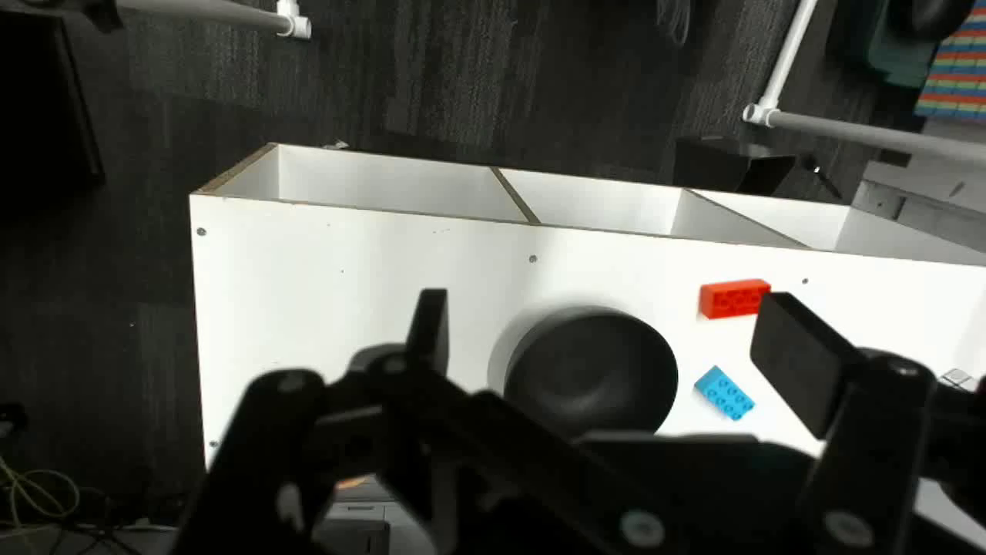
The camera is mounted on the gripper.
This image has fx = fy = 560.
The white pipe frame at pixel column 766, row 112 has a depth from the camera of 135.9 centimeters.
